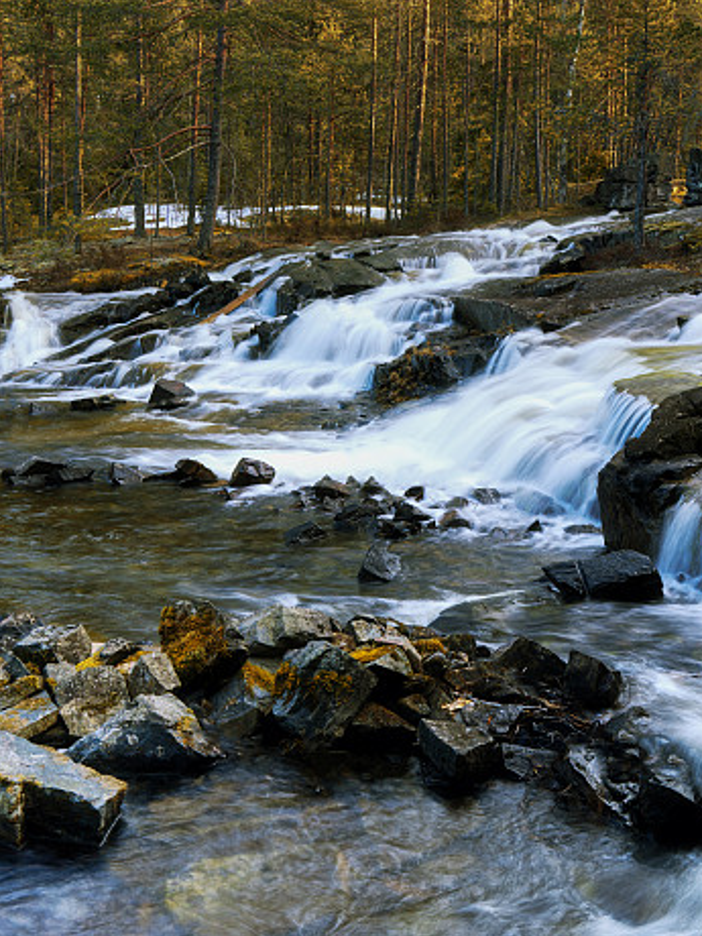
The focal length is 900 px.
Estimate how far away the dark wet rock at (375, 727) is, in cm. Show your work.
Edges: (343, 738), (416, 737)
Physical size ≈ 37.9 cm
Size in pixels = sqrt((416 - 343)^2 + (738 - 737)^2) = 73 px
Distance = focal length * physical size / size in pixels = 900 * 37.9 / 73 = 467.3 cm
